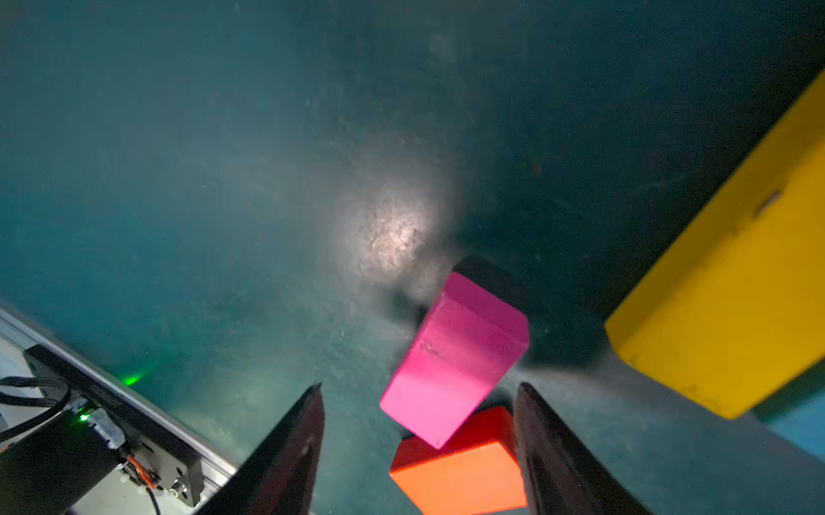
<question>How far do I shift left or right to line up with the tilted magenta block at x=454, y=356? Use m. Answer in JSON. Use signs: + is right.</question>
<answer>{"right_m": 0.013}</answer>
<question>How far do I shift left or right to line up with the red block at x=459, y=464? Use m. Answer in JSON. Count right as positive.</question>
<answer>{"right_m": 0.018}</answer>
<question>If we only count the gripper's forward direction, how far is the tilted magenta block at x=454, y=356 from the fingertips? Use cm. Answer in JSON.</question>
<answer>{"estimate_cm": 0.6}</answer>
